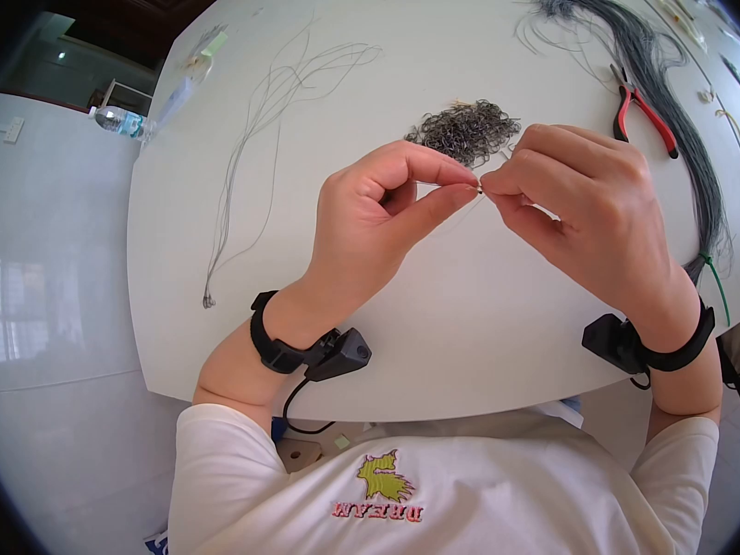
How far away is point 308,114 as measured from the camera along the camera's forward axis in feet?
0.962

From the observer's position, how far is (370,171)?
14.8 centimetres

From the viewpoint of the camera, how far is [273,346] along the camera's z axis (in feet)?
0.680

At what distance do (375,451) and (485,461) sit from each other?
98 millimetres

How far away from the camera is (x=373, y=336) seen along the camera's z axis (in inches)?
10.33

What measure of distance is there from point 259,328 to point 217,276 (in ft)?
0.621

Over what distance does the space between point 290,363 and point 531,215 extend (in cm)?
20.0

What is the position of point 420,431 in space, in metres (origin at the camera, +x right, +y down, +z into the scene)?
(0.058, 0.182, 0.297)

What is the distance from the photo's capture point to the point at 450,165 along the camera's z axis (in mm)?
149

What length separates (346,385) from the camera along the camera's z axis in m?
0.280

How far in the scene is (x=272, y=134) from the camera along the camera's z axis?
31.5 centimetres

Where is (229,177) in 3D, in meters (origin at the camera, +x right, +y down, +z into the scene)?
(-0.197, -0.139, 0.344)

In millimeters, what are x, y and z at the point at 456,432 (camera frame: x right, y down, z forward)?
(96, 175, 274)

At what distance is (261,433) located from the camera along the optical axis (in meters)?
0.234

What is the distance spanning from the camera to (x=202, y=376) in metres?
0.261
